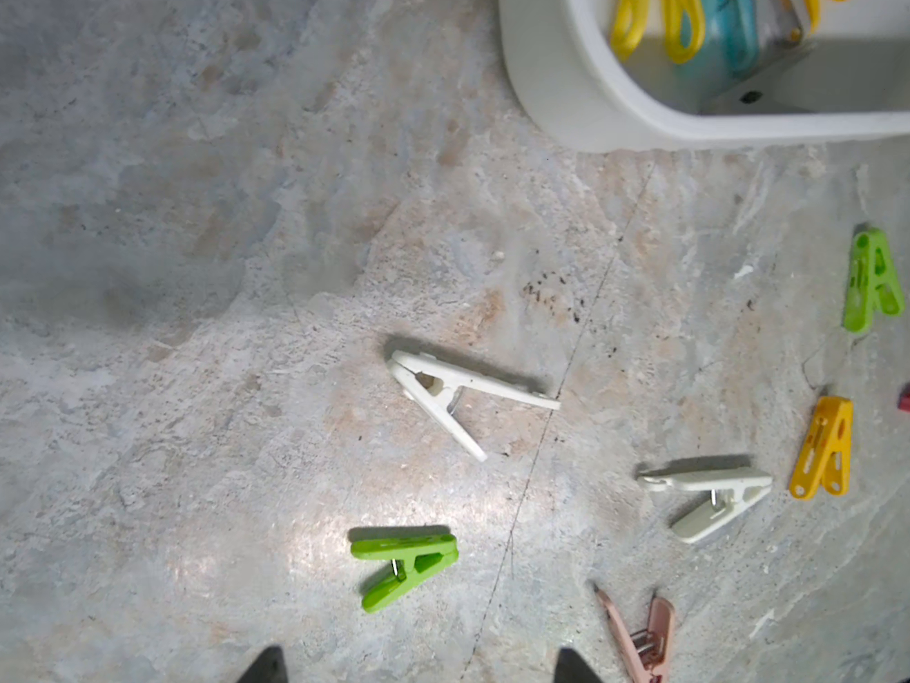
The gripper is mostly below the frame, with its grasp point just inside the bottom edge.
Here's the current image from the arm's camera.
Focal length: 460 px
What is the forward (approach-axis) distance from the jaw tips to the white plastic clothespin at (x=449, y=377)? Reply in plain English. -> In the gripper's forward direction, the gap from the tips to the white plastic clothespin at (x=449, y=377) measures 113 mm.
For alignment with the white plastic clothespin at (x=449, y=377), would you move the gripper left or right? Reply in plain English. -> With respect to the fingers, the white plastic clothespin at (x=449, y=377) is located on the right.
